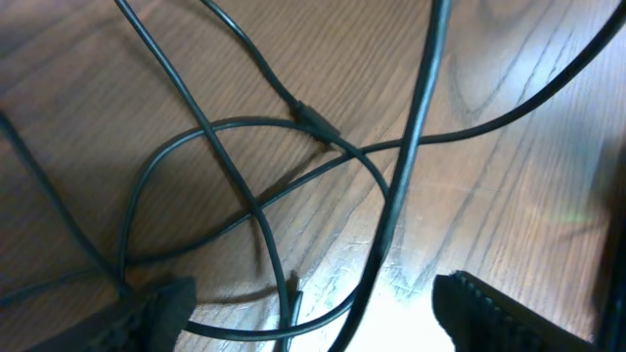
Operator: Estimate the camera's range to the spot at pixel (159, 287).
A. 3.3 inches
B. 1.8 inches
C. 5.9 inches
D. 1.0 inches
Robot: A
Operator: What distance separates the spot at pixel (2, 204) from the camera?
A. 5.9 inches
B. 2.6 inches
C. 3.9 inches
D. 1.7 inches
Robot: A
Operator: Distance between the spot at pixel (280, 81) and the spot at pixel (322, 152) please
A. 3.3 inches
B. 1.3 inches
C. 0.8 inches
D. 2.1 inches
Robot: D
